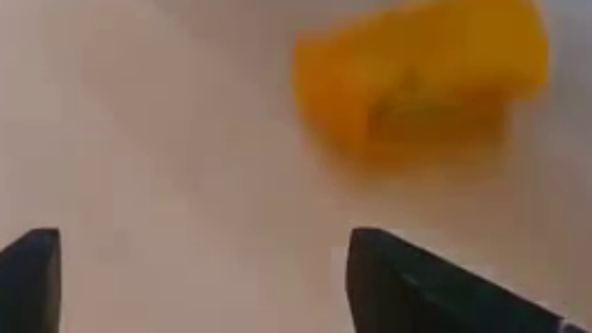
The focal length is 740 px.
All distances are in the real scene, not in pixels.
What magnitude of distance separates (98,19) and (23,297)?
207mm

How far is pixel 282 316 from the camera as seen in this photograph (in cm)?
19.3

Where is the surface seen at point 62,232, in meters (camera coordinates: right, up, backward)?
(-0.067, -0.019, -0.203)

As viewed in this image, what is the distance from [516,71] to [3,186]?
0.513 feet

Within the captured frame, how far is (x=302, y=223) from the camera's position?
21.2 centimetres

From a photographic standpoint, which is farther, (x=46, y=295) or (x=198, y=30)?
(x=198, y=30)

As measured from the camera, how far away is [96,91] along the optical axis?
24.0 centimetres

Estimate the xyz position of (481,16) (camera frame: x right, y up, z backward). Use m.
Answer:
(0.054, 0.045, -0.232)

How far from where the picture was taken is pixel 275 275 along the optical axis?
0.201m

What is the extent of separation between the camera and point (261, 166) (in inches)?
8.81

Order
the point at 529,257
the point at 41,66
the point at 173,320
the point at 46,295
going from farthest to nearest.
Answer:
the point at 41,66, the point at 529,257, the point at 173,320, the point at 46,295

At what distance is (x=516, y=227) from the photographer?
219 millimetres

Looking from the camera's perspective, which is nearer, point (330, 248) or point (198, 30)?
point (330, 248)

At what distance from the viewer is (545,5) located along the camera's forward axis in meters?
0.283

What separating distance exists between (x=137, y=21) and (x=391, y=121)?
0.099 meters

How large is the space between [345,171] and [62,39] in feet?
0.371

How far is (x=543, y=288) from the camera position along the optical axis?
20.6cm

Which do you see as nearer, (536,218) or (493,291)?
(493,291)

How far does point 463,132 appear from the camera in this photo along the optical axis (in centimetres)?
24.0

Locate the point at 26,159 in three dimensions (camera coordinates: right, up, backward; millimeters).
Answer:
(-84, 2, -219)

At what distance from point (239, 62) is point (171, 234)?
7.4cm

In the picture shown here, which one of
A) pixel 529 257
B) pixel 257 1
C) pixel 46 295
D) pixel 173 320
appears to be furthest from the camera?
pixel 257 1
